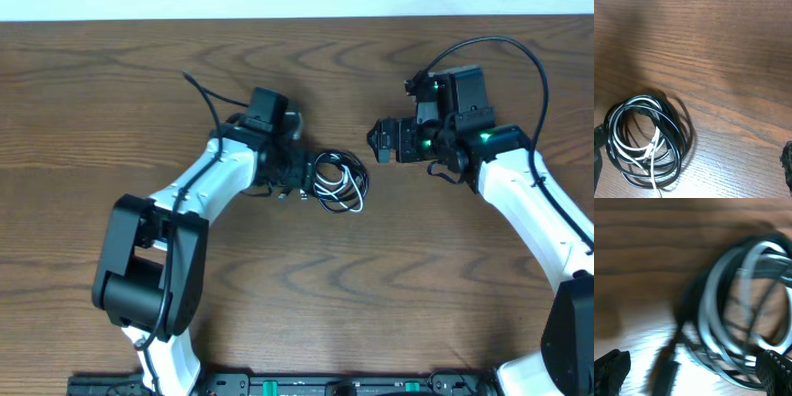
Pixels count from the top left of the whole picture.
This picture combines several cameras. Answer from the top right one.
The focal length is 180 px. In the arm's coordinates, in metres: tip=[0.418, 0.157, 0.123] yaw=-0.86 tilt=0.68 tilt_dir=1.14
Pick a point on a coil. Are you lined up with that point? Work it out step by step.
Coil: at (649, 139)
Going straight down, the gripper lands at: (722, 145)
Gap right in the picture ≈ -0.102 m
Gap up in the picture ≈ 0.004 m
Picture right, in the arm's axes = (cos(yaw), sin(yaw)) = (cos(-0.86), sin(-0.86)) = (0.652, -0.758)
Picture up, in the arm's axes = (-sin(yaw), cos(yaw)) = (0.758, 0.652)
Move = gap right * picture right + gap up * picture up = -0.102 * (0.652, -0.758) + 0.004 * (0.758, 0.652) = (-0.063, 0.080) m
Target = tip + move = (0.418, 0.157) + (-0.063, 0.080) = (0.355, 0.237) m
Distance to move = sqrt((-0.063)^2 + 0.080^2) = 0.102 m
Lined up (within 0.02 m)? 0.102 >= 0.02, so no
